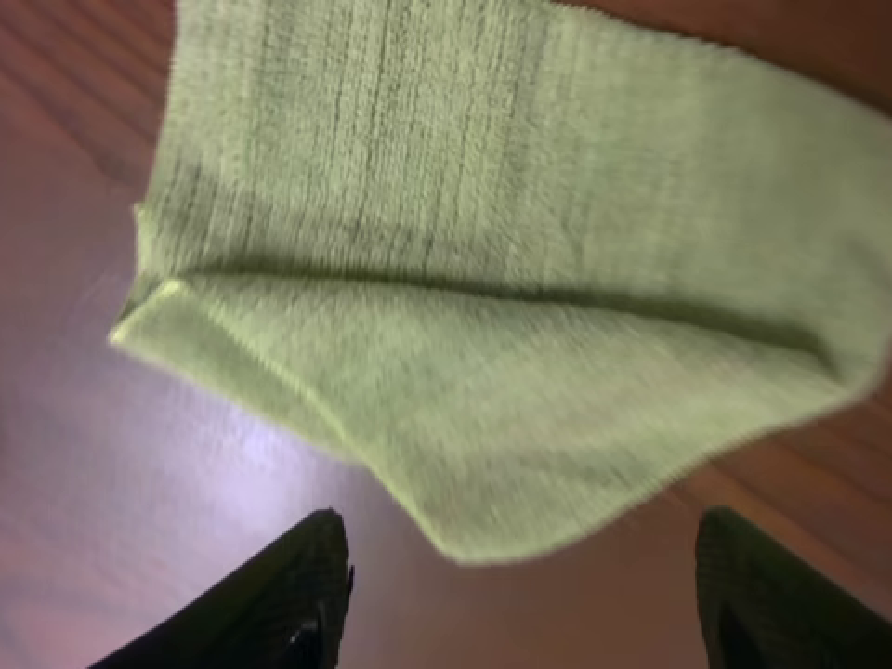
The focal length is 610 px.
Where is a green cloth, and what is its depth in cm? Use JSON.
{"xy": [543, 249], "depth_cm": 24.2}
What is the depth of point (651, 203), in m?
0.236
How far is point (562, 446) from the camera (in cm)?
26.1
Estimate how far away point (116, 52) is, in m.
0.234
